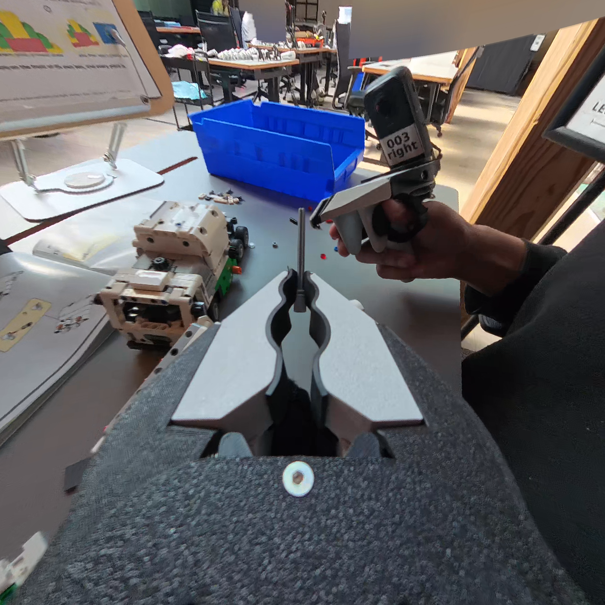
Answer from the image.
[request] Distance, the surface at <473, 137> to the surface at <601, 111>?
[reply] I'd say 4409 millimeters.
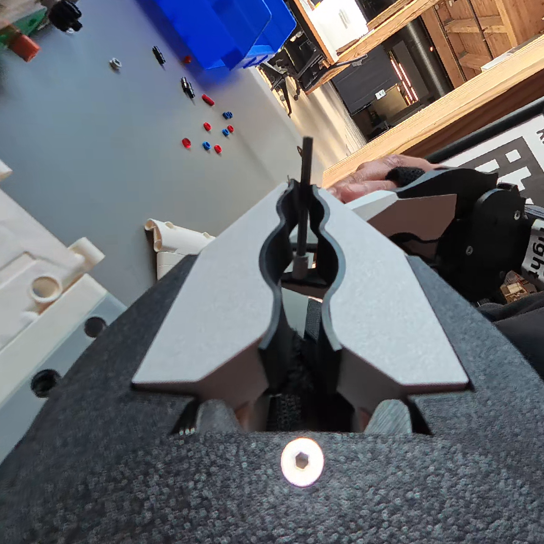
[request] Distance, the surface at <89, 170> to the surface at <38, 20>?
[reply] I'd say 77 millimeters.
